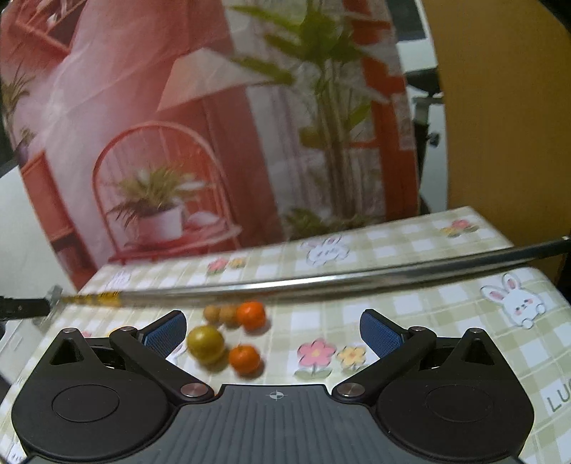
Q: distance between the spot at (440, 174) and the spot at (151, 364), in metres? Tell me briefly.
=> Close to 1.149 metres.
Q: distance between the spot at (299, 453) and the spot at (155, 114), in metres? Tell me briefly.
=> Close to 0.736 metres.
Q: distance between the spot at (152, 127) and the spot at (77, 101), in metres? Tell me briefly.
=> Close to 0.292 metres.
